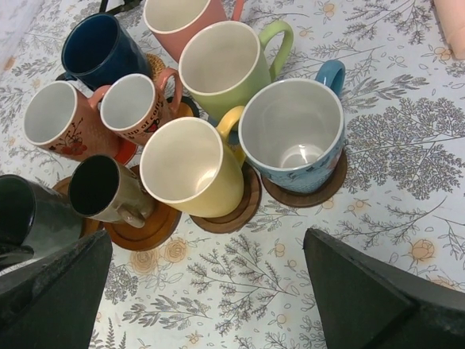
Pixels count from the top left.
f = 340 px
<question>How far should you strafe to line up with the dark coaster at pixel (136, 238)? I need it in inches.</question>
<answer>3.4 in left, more or less.</answer>
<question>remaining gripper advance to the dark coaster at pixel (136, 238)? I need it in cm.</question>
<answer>It's 14.1 cm.</answer>
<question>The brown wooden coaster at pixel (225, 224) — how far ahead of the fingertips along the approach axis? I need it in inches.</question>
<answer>5.3 in or so.</answer>
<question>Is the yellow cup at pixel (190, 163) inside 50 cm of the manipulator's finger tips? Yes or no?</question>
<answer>yes</answer>
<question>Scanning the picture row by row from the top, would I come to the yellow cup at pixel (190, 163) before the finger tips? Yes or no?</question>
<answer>Yes.</answer>
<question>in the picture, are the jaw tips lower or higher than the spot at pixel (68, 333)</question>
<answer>In the picture, the jaw tips appear higher than the spot at pixel (68, 333).</answer>
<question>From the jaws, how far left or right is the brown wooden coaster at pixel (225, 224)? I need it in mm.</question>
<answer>Approximately 19 mm right.</answer>
